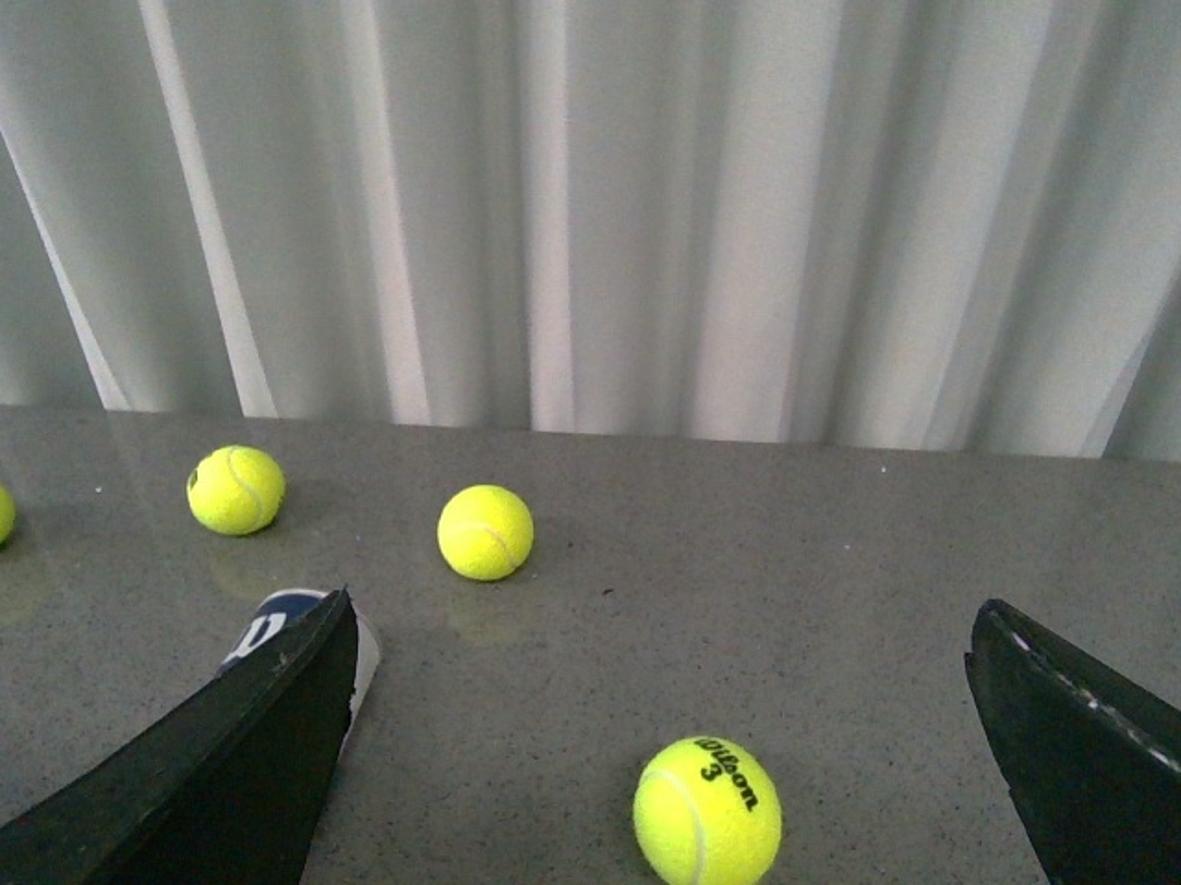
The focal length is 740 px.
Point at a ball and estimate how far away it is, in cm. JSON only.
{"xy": [705, 812], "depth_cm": 31.9}
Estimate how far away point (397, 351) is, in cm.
70.8
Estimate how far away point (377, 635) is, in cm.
48.4
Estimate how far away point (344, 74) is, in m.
0.587
